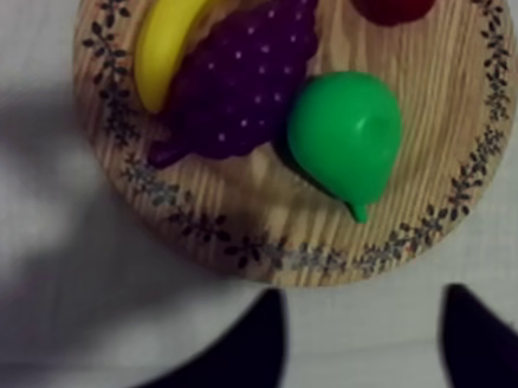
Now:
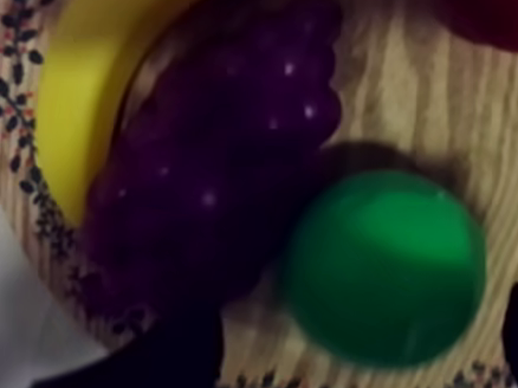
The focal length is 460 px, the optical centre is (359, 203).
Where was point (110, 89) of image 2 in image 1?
[195, 23]
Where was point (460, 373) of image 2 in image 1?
[393, 232]
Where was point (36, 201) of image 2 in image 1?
[109, 104]
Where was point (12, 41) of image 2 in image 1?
[108, 1]
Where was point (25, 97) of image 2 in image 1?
[113, 36]
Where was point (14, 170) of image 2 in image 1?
[96, 83]
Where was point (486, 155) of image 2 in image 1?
[390, 87]
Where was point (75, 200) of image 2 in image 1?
[159, 87]
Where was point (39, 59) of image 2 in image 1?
[127, 14]
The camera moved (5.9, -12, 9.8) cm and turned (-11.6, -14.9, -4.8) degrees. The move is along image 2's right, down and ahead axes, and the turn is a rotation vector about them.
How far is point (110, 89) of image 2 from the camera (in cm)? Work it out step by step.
Match in image 1: (195, 23)
Lens distortion: too large to triangulate
Estimated depth ≈ 13.1 cm
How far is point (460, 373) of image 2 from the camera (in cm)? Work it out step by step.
Match in image 1: (393, 232)
Lens distortion: too large to triangulate
Estimated depth ≈ 20.5 cm
